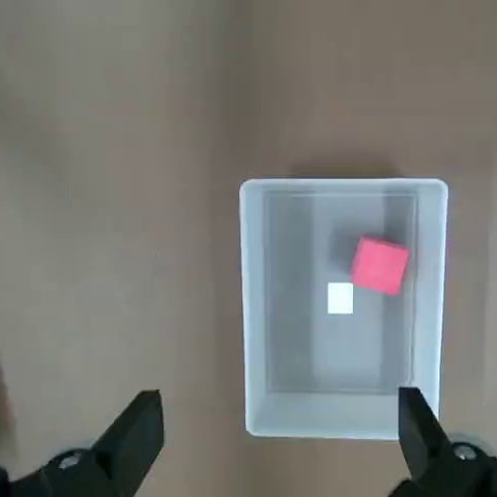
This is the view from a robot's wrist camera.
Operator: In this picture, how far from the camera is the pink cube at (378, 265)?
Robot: 50.3 cm
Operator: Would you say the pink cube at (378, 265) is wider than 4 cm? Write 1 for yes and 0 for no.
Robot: 1
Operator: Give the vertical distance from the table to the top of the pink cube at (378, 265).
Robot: 6.5 cm
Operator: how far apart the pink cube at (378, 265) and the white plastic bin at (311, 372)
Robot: 20.4 cm
